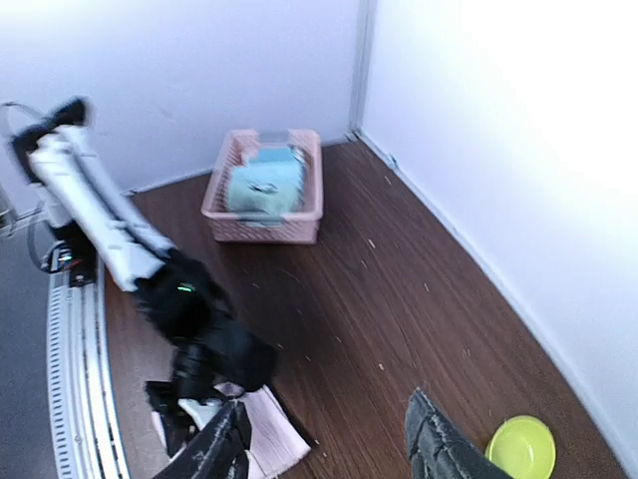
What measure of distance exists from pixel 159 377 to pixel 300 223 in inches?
13.78

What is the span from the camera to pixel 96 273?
56.3cm

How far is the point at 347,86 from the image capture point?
0.88 meters

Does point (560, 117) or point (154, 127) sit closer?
point (560, 117)

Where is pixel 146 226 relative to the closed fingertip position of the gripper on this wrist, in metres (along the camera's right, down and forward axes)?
(-0.184, -0.066, 0.222)

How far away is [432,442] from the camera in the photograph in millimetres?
73

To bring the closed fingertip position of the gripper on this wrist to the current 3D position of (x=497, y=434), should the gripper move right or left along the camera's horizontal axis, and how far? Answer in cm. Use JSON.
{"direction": "right", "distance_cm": 23.8}

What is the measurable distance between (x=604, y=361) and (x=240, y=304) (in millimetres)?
640

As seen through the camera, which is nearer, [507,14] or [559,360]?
[507,14]

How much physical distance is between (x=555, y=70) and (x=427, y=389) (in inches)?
20.76

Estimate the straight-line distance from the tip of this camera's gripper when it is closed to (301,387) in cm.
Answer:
40.3

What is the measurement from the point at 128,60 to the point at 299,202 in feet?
1.61

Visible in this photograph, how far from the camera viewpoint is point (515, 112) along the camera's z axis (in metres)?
0.48

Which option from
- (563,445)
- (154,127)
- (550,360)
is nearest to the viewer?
(563,445)

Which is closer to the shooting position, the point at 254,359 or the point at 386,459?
the point at 254,359

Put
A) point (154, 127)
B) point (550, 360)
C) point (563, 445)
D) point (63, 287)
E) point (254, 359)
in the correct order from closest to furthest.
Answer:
1. point (254, 359)
2. point (563, 445)
3. point (550, 360)
4. point (63, 287)
5. point (154, 127)

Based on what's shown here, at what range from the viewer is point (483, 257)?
2.135 ft

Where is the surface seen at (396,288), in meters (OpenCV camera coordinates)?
(0.128, 0.091, 0.586)

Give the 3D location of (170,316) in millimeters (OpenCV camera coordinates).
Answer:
(-152, 79, 306)

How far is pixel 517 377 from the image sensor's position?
469 millimetres

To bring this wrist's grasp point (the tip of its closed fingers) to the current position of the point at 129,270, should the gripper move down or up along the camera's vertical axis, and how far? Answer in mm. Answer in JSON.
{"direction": "up", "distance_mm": 22}

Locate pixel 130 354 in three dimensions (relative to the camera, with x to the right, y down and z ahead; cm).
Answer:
(-31.5, 19.0, 46.6)

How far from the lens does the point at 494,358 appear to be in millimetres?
495

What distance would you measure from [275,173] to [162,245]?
1.312 ft

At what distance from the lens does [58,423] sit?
360mm

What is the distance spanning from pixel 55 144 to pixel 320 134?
0.78 meters

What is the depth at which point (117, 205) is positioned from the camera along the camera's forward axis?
295mm
